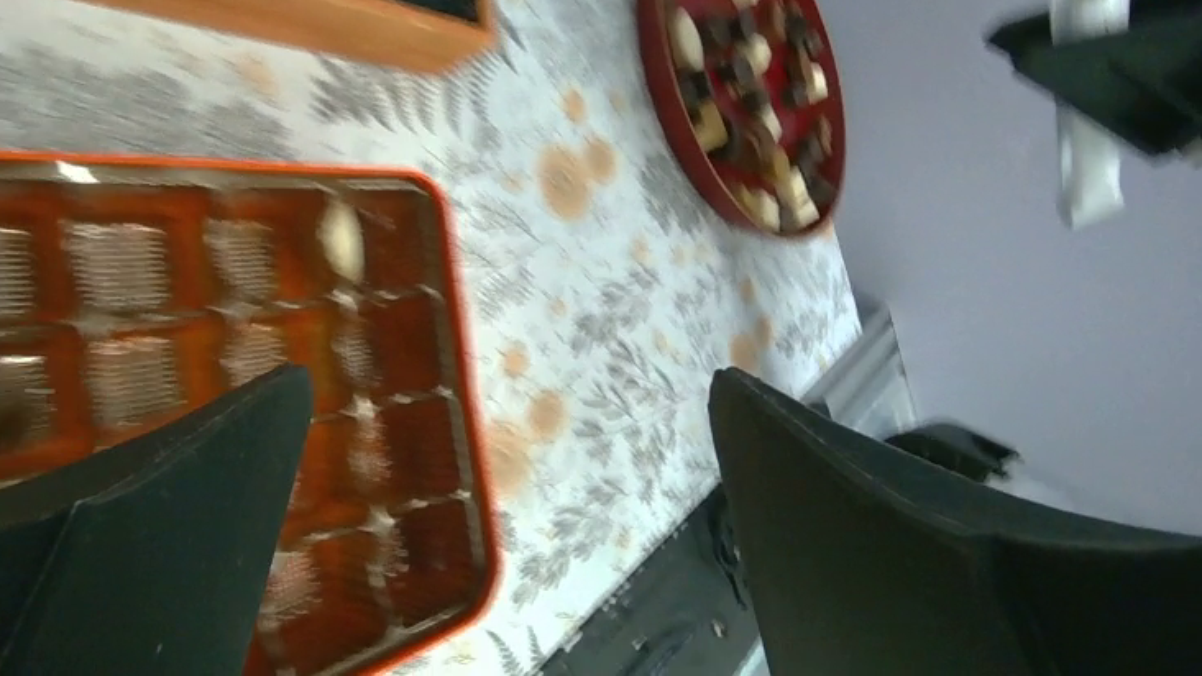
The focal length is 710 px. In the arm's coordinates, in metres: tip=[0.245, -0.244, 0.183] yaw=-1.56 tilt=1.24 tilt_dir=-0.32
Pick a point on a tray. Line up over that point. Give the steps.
Tray: at (99, 286)
Where the gripper would land: (207, 413)
Offset right in the picture: about -0.046 m
Offset up in the picture: about 0.042 m
Picture right, in the arm's axes = (cos(yaw), sin(yaw)) = (cos(-1.56), sin(-1.56)) = (0.011, -1.000)
Picture up, in the arm's axes = (-sin(yaw), cos(yaw)) = (1.000, 0.011)
Move = offset right * picture right + offset up * picture up = -0.046 * (0.011, -1.000) + 0.042 * (1.000, 0.011) = (0.041, 0.046) m
Target = tip + move = (0.245, -0.244) + (0.041, 0.046) = (0.286, -0.198) m
Distance to move = sqrt(0.041^2 + 0.046^2) = 0.062 m
Lined up before the move (within 0.02 m)? 0.062 >= 0.02, so no
